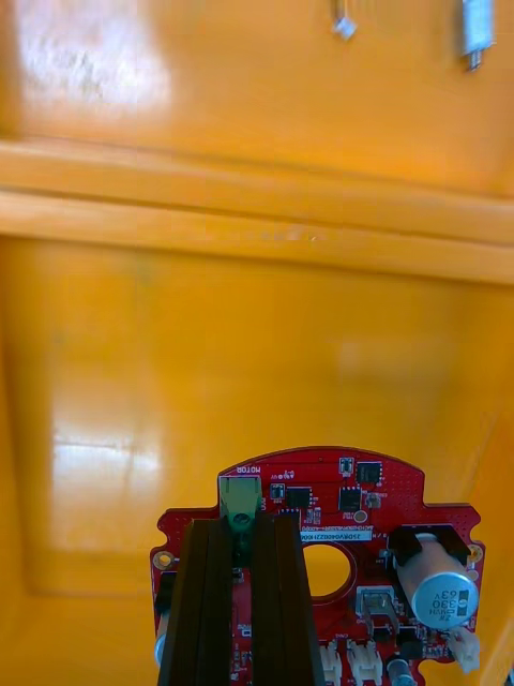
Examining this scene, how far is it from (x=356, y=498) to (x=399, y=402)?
0.147 m

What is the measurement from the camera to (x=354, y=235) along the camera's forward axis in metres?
0.161

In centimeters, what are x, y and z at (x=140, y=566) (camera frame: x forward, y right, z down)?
(30.0, -7.6, 16.8)

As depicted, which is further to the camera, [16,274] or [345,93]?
[16,274]

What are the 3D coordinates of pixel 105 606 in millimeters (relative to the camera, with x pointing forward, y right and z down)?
(307, -104, 202)

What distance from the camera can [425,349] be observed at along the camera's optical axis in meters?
0.249

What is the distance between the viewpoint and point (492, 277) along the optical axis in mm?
169

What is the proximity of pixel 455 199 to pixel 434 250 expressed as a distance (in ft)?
0.066

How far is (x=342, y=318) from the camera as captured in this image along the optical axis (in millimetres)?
240

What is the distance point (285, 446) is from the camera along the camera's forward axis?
270 mm

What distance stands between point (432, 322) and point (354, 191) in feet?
0.392

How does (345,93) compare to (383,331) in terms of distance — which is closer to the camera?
(345,93)

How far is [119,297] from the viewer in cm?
23.0

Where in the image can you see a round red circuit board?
[321, 536]

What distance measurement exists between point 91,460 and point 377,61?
272mm

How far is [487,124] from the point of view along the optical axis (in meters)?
0.207

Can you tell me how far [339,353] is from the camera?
0.812 ft

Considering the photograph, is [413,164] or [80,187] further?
[413,164]
